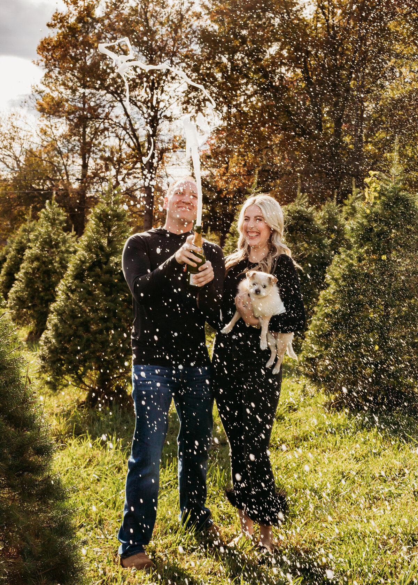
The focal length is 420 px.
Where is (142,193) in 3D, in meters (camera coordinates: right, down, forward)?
(-2.98, -4.45, 18.83)

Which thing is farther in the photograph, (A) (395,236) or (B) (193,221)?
(A) (395,236)

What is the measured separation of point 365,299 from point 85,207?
2068cm

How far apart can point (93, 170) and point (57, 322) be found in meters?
18.7

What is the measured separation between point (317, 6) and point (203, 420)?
2147 centimetres

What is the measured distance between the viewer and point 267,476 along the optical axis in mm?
2939

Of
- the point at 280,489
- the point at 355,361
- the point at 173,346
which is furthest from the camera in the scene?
the point at 355,361

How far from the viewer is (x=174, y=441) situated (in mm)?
5055

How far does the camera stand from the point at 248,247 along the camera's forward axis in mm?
3238

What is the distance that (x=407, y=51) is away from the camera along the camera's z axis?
17594 millimetres

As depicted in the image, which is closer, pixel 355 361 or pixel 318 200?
pixel 355 361

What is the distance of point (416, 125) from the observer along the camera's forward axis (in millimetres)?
17172

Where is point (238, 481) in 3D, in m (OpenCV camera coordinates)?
(0.22, 1.39, 3.09)

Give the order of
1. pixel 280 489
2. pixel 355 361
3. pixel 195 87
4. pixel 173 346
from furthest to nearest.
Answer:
1. pixel 195 87
2. pixel 355 361
3. pixel 280 489
4. pixel 173 346

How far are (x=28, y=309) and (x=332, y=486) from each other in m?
9.07

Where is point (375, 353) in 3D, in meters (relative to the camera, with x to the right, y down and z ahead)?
(2.35, 0.86, 5.93)

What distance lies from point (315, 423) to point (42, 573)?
418 cm

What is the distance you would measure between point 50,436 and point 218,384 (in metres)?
1.29

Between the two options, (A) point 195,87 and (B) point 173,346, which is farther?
(A) point 195,87

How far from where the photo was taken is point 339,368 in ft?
20.0

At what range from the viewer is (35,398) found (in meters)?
2.04

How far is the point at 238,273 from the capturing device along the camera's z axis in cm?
319

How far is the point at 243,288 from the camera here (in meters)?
3.02
